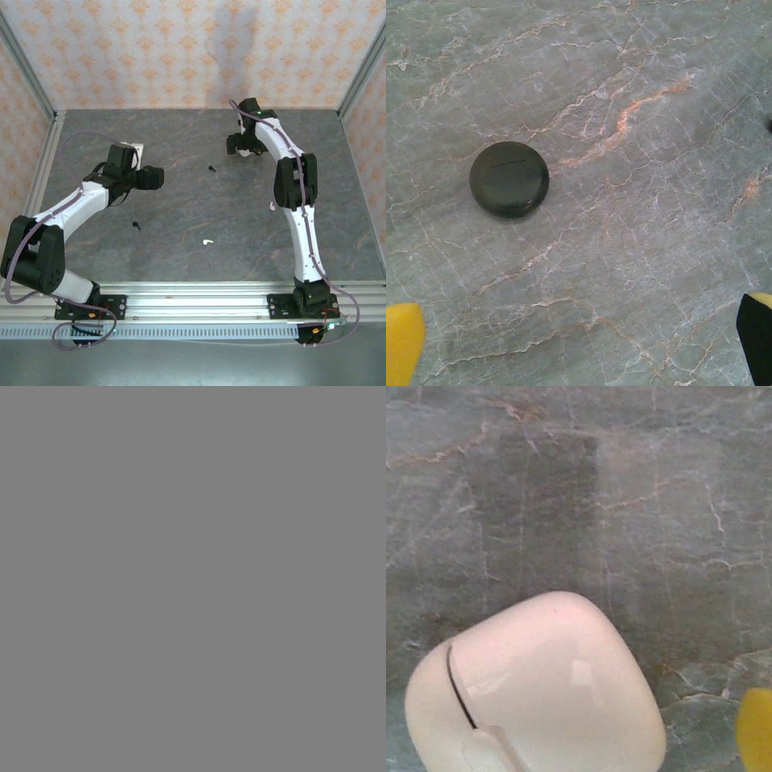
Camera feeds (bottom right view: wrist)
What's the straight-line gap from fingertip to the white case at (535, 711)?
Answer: The separation between the fingertips and the white case at (535, 711) measures 0.013 m.
